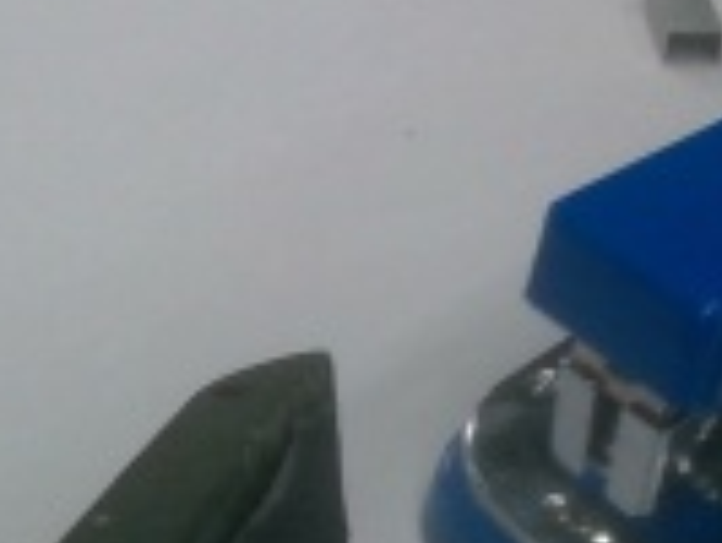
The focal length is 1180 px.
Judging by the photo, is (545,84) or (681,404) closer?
(681,404)

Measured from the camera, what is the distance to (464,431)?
15.4 centimetres

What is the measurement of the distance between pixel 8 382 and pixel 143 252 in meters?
0.033

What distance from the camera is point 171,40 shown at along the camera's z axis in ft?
0.844

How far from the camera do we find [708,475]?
0.428ft

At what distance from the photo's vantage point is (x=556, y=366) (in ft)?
0.516

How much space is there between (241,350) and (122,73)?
83 millimetres

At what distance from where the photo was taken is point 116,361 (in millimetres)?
187

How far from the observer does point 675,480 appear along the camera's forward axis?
5.15 inches

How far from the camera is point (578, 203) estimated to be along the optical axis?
12.0 centimetres

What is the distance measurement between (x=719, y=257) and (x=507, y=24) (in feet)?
0.521

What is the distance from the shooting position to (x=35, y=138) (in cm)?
23.1

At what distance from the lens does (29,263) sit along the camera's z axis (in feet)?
0.671

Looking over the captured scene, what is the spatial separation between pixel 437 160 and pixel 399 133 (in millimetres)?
11

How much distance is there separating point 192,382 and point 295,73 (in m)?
0.087

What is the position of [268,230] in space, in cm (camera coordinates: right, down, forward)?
(-1.5, -0.7, 21.0)

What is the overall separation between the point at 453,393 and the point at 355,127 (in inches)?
2.86

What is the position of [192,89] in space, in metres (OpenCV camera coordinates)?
(-0.031, -0.035, 0.243)

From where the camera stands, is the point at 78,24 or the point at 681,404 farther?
the point at 78,24

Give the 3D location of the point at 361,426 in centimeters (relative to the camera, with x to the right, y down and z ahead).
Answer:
(0.1, 2.3, 17.4)
